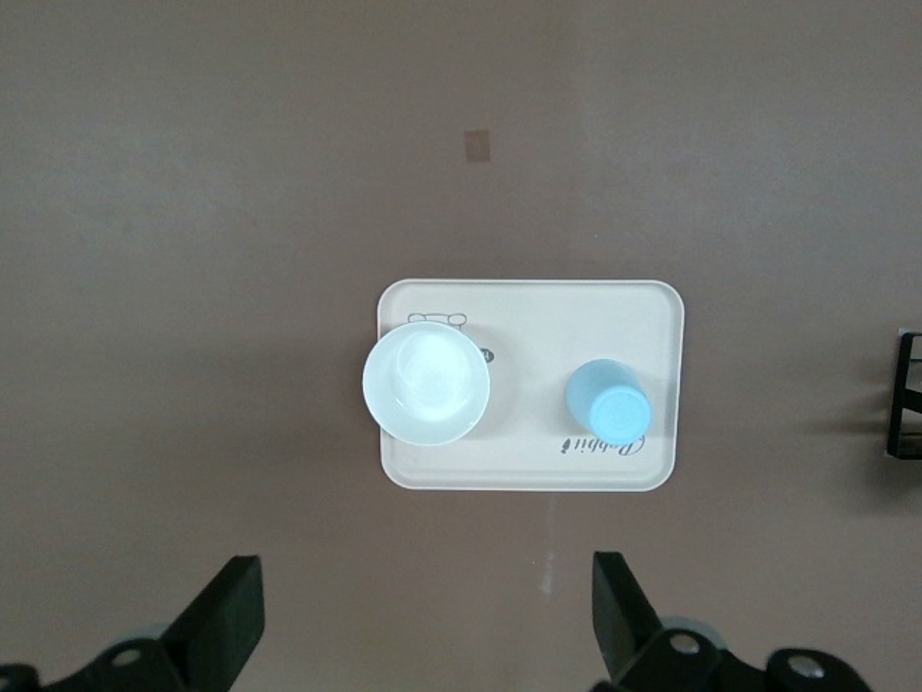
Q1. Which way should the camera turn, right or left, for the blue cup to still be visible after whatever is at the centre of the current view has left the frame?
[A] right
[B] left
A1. A

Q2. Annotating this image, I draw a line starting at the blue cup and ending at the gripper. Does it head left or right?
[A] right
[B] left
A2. B

